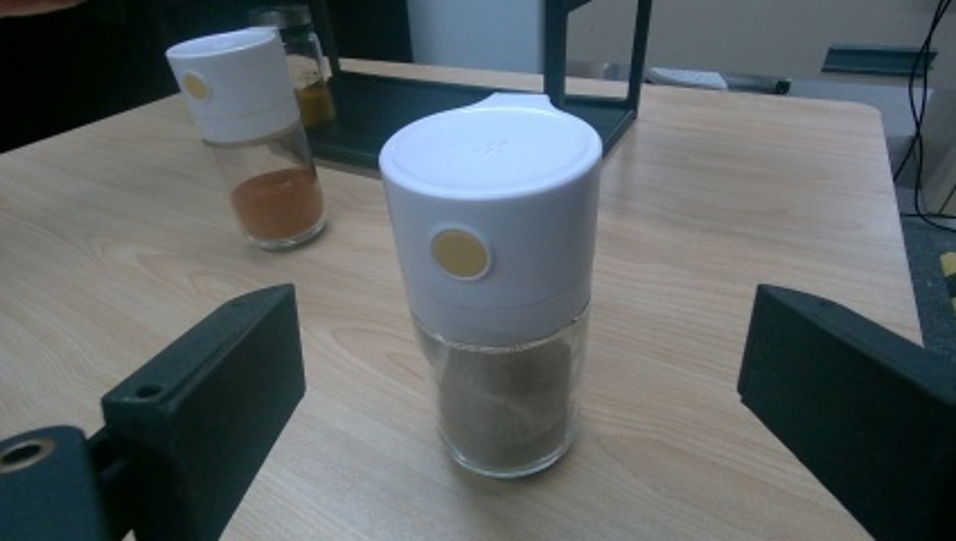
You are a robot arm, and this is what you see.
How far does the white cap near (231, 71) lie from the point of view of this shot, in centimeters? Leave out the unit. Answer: 27.0
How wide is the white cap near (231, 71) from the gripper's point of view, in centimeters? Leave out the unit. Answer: 5.6
